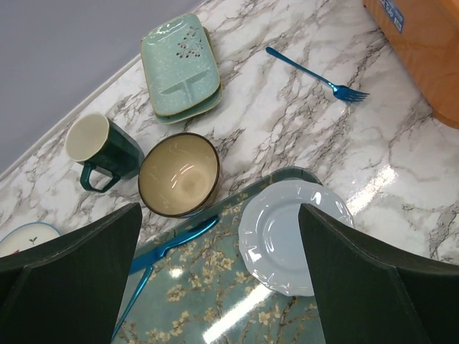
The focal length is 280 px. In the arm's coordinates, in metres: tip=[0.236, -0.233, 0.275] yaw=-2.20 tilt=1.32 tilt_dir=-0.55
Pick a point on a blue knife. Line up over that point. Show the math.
Blue knife: at (148, 258)
Where the gripper would land: (282, 265)
Offset right in the image ≈ -0.205 m
Offset up in the image ≈ 0.019 m
Image right, in the arm's axes = (cos(yaw), sin(yaw)) = (cos(-2.20), sin(-2.20)) = (-0.589, -0.808)
Image up, in the arm's axes = (-sin(yaw), cos(yaw)) = (0.808, -0.589)
Move = offset right × image right + offset up × image up = -0.205 × (-0.589, -0.808) + 0.019 × (0.808, -0.589) = (0.136, 0.154) m
Target = tip + move = (0.236, -0.233) + (0.136, 0.154) = (0.372, -0.079) m
Distance to move = √(0.136² + 0.154²) = 0.205 m
Lined up before moving (within 0.02 m)? 0.205 ≥ 0.02, so no
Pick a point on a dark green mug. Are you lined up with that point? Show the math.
Dark green mug: at (97, 143)
Where the gripper would land: (282, 265)
Offset right in the image ≈ -0.247 m
Offset up in the image ≈ 0.171 m
Image right, in the arm's axes = (cos(yaw), sin(yaw)) = (cos(-2.20), sin(-2.20)) = (-0.589, -0.808)
Image up, in the arm's axes = (-sin(yaw), cos(yaw)) = (0.808, -0.589)
Move = offset right × image right + offset up × image up = -0.247 × (-0.589, -0.808) + 0.171 × (0.808, -0.589) = (0.284, 0.099) m
Target = tip + move = (0.236, -0.233) + (0.284, 0.099) = (0.520, -0.134) m
Distance to move = √(0.284² + 0.099²) = 0.301 m
Lined up (within 0.02 m)? 0.301 ≥ 0.02, so no
